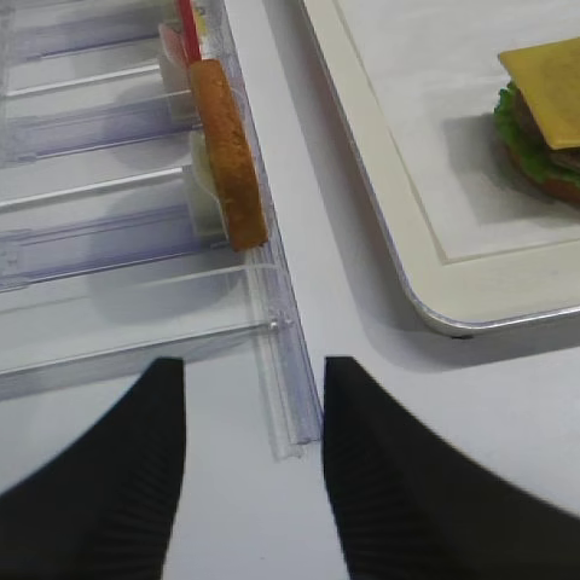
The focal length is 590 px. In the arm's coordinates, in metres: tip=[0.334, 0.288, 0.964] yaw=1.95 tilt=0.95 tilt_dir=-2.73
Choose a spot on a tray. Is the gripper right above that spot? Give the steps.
Tray: at (492, 290)
Going straight down, the gripper lands at: (272, 533)
Error right in the picture ≈ 0.119 m
Error up in the picture ≈ 0.113 m
Picture right, in the arm's axes = (cos(yaw), sin(yaw)) = (cos(1.95), sin(1.95)) = (-0.370, 0.929)
Picture up, in the arm's axes = (-sin(yaw), cos(yaw)) = (-0.929, -0.370)
Move = error right × picture right + error up × picture up = 0.119 × (-0.370, 0.929) + 0.113 × (-0.929, -0.370) = (-0.149, 0.069) m
Goal = tip + move = (0.334, 0.288) + (-0.149, 0.069) = (0.185, 0.357) m
Distance to move = √((-0.149)² + 0.069²) = 0.164 m
Lined up (within 0.02 m)? 0.164 ≥ 0.02, so no
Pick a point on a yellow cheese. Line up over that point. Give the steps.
Yellow cheese: at (578, 81)
Going straight down, the gripper lands at: (272, 533)
Error right in the picture ≈ 0.174 m
Error up in the picture ≈ 0.214 m
Picture right, in the arm's axes = (cos(yaw), sin(yaw)) = (cos(1.95), sin(1.95)) = (-0.370, 0.929)
Picture up, in the arm's axes = (-sin(yaw), cos(yaw)) = (-0.929, -0.370)
Move = error right × picture right + error up × picture up = 0.174 × (-0.370, 0.929) + 0.214 × (-0.929, -0.370) = (-0.263, 0.082) m
Goal = tip + move = (0.334, 0.288) + (-0.263, 0.082) = (0.071, 0.370) m
Distance to move = √((-0.263)² + 0.082²) = 0.275 m
Lined up before the move (within 0.02 m)? 0.275 ≥ 0.02, so no
